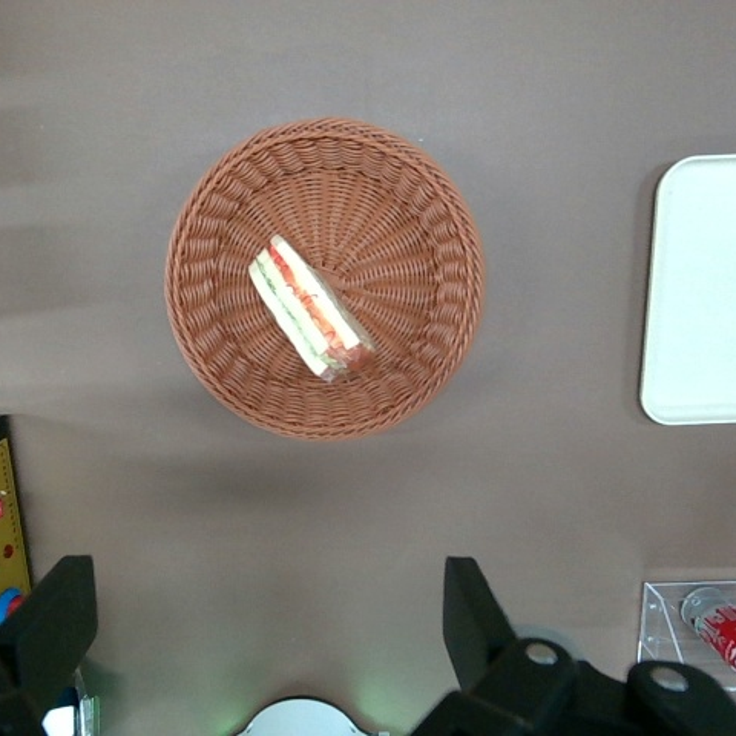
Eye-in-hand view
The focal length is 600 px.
Find which of the sandwich seen at (310, 307) and the basket seen at (224, 338) lies farther from the camera. the basket
teleop here, will the basket seen at (224, 338) fit between the pads at 0.2 m open? no
The sandwich seen at (310, 307) and the tray seen at (729, 292): distance? [m] Roughly is fine. 0.43 m
